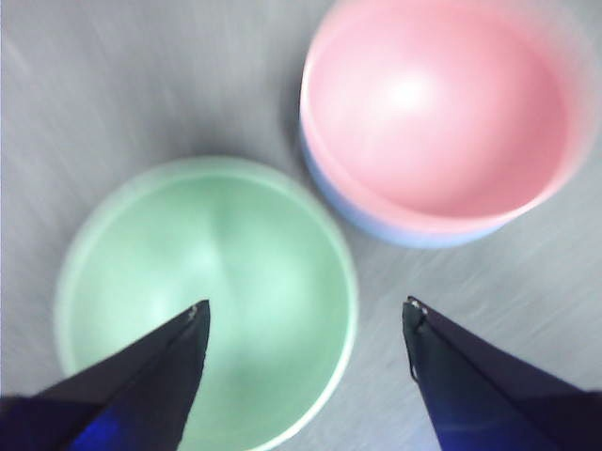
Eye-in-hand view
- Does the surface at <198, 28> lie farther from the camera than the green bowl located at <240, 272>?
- yes
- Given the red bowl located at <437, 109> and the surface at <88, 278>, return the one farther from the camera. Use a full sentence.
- In this photo, of the red bowl located at <437, 109> and the surface at <88, 278>, the more distant one is the red bowl located at <437, 109>.
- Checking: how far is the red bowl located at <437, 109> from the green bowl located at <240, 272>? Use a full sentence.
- The 3D distance between the red bowl located at <437, 109> and the green bowl located at <240, 272> comes to 181 mm.
